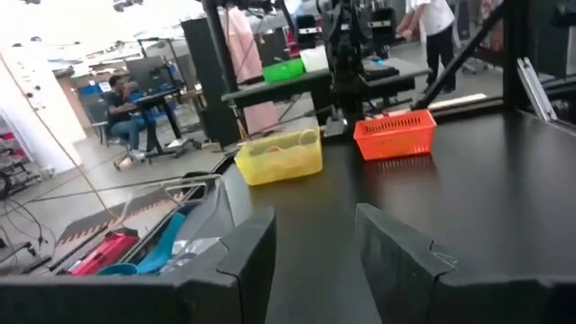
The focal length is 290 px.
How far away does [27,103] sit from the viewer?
4001 millimetres

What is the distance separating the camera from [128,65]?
3989 mm

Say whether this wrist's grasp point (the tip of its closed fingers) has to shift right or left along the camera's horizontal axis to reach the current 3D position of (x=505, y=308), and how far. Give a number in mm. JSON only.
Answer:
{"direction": "right", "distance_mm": 19}

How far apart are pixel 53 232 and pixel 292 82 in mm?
3267

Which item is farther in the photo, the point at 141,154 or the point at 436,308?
the point at 141,154

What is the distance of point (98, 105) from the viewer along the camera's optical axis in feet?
14.502

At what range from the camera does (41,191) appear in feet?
13.520

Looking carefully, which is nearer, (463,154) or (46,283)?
(46,283)

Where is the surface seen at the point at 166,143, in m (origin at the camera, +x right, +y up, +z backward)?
(-2.131, 0.367, -4.977)

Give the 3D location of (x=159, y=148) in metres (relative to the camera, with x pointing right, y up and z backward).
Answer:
(-2.104, 0.273, -4.676)

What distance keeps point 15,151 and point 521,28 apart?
5.449 metres

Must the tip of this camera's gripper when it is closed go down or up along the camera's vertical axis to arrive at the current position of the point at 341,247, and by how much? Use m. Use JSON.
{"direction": "down", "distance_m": 0.088}

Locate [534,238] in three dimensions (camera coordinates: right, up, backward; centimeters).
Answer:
(26.2, -7.8, -31.0)

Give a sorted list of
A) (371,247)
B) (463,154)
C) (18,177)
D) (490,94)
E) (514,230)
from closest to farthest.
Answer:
(371,247) → (514,230) → (463,154) → (490,94) → (18,177)

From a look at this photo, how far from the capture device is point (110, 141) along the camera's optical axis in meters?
4.756

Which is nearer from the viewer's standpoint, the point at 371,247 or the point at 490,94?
the point at 371,247

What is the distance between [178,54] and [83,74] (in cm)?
146.8

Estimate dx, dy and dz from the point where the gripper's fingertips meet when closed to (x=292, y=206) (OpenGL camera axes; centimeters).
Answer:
(-0.8, -5.3, -40.1)

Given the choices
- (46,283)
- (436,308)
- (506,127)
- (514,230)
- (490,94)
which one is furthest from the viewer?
(490,94)

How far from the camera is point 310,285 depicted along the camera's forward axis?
1.088 feet

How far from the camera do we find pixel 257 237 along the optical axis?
3.04 inches

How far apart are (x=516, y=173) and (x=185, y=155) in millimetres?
4741

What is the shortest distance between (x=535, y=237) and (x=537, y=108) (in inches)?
16.49

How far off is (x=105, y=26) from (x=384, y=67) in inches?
173.10

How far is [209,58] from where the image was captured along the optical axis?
10.967 ft

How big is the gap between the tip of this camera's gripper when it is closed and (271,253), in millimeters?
26

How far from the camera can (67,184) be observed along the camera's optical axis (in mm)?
4259
